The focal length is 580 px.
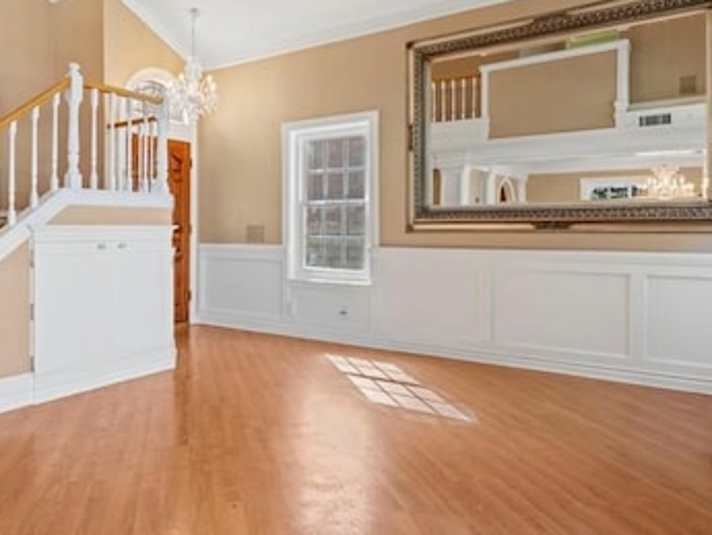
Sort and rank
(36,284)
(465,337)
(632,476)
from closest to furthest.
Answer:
(632,476) → (36,284) → (465,337)

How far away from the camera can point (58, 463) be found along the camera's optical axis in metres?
2.93

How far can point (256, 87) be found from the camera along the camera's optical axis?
686 cm

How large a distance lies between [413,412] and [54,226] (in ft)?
9.37

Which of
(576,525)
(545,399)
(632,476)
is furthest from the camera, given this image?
(545,399)

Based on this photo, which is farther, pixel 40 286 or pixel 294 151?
pixel 294 151

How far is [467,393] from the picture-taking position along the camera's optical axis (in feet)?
15.1

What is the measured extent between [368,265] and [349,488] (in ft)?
11.8

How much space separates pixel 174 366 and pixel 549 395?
3.06 m

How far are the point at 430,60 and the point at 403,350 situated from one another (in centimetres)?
290

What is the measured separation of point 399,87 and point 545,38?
1409 mm

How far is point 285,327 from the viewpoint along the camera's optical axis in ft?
22.3

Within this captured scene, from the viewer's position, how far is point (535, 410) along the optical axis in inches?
167

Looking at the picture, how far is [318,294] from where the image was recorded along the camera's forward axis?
6578mm

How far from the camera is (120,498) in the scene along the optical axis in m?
2.59

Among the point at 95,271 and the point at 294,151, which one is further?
the point at 294,151

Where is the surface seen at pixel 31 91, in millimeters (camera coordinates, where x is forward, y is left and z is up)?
(5963, 3685, 1994)

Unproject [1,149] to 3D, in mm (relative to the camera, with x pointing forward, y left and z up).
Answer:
(5497, 3731, 1232)

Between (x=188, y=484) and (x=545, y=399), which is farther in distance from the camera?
(x=545, y=399)

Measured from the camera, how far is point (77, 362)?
13.6 feet

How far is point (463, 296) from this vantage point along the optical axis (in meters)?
5.75

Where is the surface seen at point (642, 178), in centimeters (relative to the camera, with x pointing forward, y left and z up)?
(497, -222, 72)

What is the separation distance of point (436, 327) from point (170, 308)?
2579 mm
